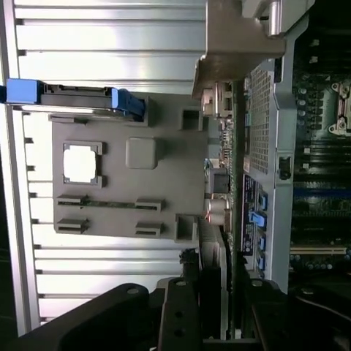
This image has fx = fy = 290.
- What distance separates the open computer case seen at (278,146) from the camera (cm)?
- about 23.9 centimeters
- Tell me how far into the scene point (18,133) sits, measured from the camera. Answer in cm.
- about 42.7 centimeters
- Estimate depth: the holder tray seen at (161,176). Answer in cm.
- about 41.6 centimeters
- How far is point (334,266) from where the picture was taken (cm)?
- about 39.8 centimeters
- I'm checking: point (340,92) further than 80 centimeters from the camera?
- no
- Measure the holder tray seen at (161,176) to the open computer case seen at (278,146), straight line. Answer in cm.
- about 20.8 centimeters
